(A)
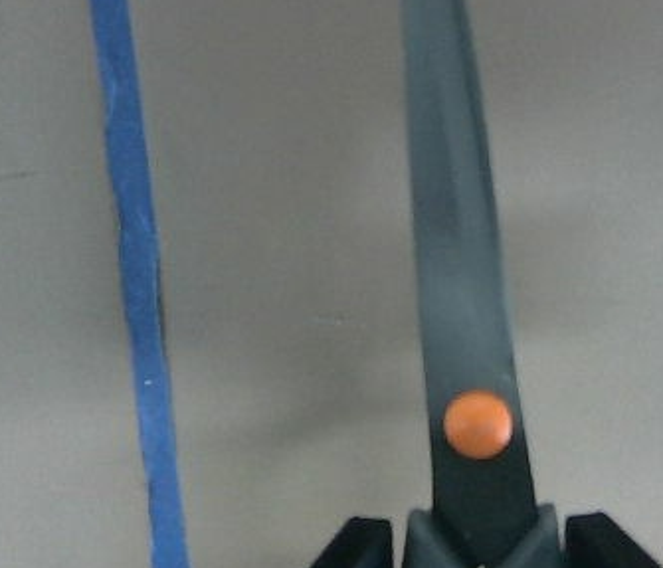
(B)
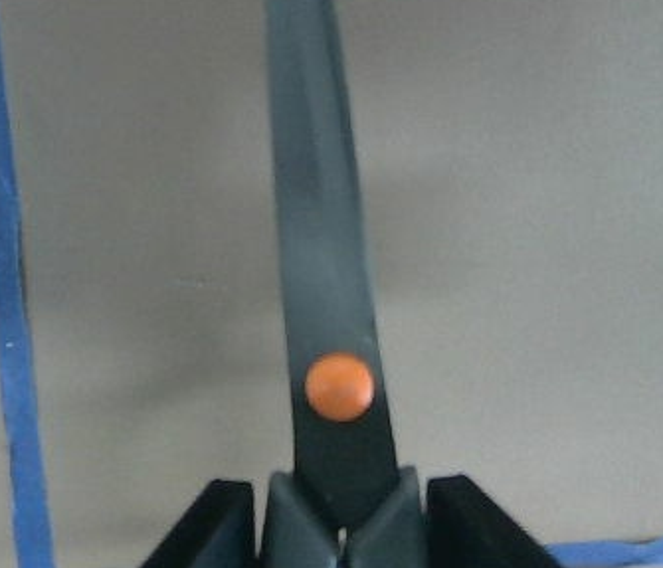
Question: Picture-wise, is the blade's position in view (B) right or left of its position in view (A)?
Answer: Left.

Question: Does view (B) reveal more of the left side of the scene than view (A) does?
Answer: No.

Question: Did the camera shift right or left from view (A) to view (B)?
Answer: Right.

